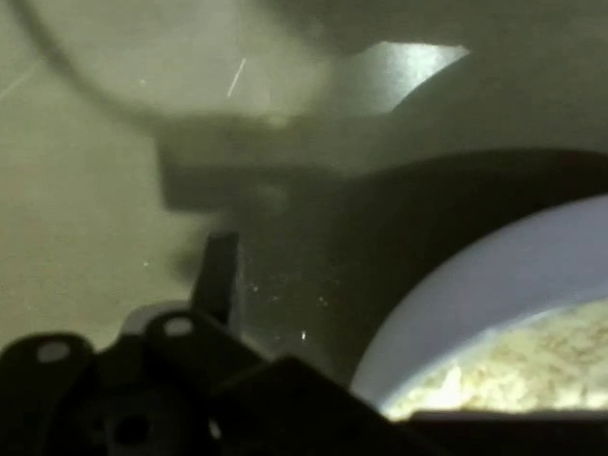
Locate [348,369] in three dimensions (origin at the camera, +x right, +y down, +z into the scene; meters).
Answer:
(0.015, 0.048, 0.244)

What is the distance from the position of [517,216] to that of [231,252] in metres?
0.098

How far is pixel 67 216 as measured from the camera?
219 millimetres

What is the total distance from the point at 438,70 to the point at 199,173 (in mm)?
74

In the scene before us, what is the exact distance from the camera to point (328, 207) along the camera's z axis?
20.9 cm

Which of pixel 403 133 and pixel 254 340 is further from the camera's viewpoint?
pixel 254 340

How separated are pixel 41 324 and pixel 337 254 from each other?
0.107 meters

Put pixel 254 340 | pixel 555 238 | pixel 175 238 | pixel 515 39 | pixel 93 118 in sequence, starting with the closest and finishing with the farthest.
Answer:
pixel 555 238 → pixel 515 39 → pixel 93 118 → pixel 175 238 → pixel 254 340

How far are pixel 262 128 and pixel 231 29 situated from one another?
0.029 m

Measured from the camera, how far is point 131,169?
0.207 m

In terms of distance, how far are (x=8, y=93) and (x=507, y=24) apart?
0.136 meters

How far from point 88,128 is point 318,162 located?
0.067 m

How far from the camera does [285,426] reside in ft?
0.287

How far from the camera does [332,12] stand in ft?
0.577

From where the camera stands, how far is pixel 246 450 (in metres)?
0.097

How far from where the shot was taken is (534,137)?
19.1 centimetres

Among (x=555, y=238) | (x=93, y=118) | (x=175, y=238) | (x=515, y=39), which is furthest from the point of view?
(x=175, y=238)

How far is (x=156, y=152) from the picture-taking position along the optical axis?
20.3cm

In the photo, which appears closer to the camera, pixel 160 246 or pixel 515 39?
pixel 515 39

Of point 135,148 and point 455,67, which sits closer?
point 455,67

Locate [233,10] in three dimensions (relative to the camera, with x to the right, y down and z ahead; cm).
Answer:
(-1.8, -5.6, 17.8)

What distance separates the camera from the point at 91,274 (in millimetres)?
231

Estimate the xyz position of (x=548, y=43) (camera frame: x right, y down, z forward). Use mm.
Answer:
(62, -46, 176)
